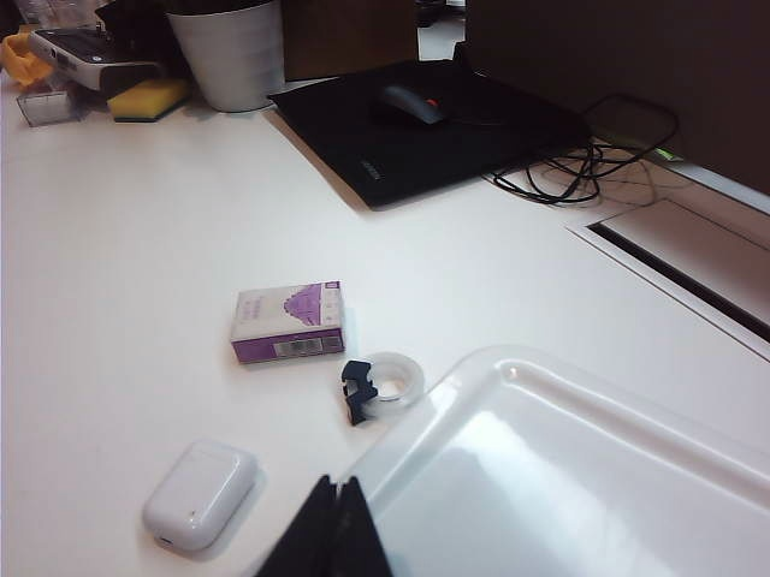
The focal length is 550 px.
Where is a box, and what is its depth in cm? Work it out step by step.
Location: (286, 321)
Edges: (232, 328), (341, 316)
Size in pixels = √((341 − 232)² + (328 − 316)²) = 110 px
Actual size ≈ 7.3 cm
Distance from the camera = focal length × actual size ÷ size in pixels = 550 × 7.3 ÷ 110 = 36.5 cm
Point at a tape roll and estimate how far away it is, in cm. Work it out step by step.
Location: (397, 378)
Edges: (373, 384), (423, 387)
Size in pixels = √((423 − 373)² + (387 − 384)²) = 50 px
Actual size ≈ 3.2 cm
Distance from the camera = focal length × actual size ÷ size in pixels = 550 × 3.2 ÷ 50 = 35.2 cm
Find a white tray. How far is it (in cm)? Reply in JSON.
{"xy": [527, 468], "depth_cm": 29.5}
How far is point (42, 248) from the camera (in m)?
0.53
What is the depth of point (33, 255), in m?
0.52
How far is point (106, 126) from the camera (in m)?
0.78
